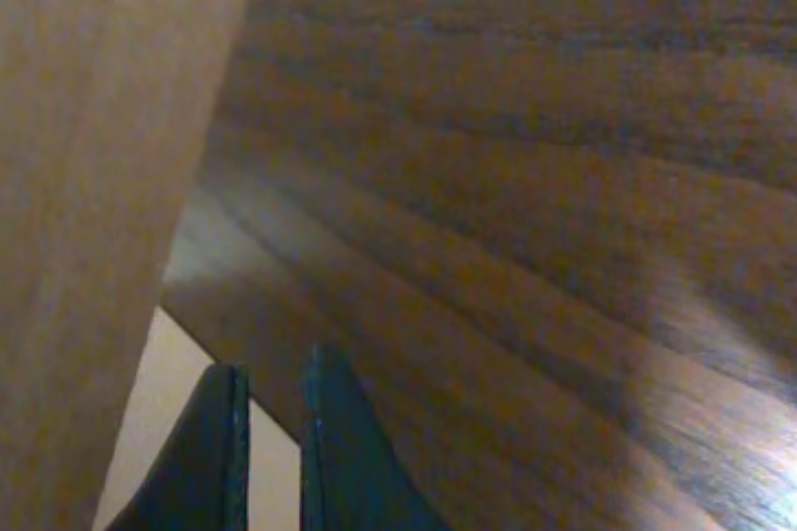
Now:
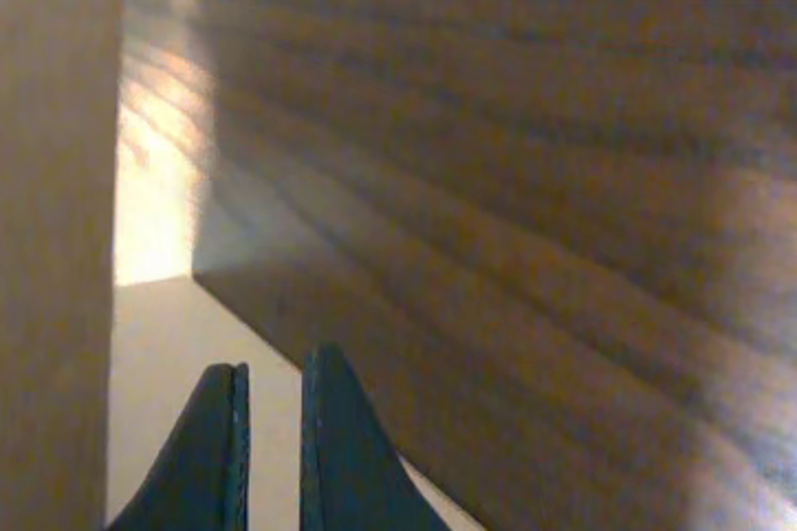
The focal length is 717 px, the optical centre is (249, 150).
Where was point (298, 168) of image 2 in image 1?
[240, 176]
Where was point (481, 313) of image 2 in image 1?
[409, 321]
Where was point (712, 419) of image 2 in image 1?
[626, 425]
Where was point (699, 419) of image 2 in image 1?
[613, 425]
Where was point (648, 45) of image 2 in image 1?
[561, 31]
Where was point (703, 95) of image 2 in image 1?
[614, 81]
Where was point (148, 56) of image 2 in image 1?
hidden
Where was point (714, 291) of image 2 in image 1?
[629, 289]
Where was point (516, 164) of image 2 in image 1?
[440, 162]
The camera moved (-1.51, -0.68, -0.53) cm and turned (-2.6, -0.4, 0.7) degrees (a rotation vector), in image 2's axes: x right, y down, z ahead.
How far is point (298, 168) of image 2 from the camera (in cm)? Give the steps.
Same point in image 1: (240, 176)
Lens distortion: small
With the camera's turn undone = (240, 176) rotated by (2.6, 0.4, -0.7) degrees = (245, 144)
Disparity in x = 245 - 298 = -53 px
Pixels from centre = 245 - 249 = -4 px
Depth = (focal length * move right - pixels from centre * move ahead) / disparity = (717 * (-1.51) - (-4) * (-0.53)) / (-53) = (-1082.67 - 2.12) / (-53) = -1084.79 / (-53) = 20.5 cm
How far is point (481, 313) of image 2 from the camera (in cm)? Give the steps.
Same point in image 1: (409, 321)
Lens distortion: small
With the camera's turn undone = (409, 321) rotated by (2.6, 0.4, -0.7) degrees = (415, 285)
Disparity in x = 415 - 481 = -66 px
Pixels from centre = 415 - 249 = 166 px
Depth = (focal length * move right - pixels from centre * move ahead) / disparity = (717 * (-1.51) - 166 * (-0.53)) / (-66) = (-1082.67 - (-87.98)) / (-66) = -994.69 / (-66) = 15.1 cm
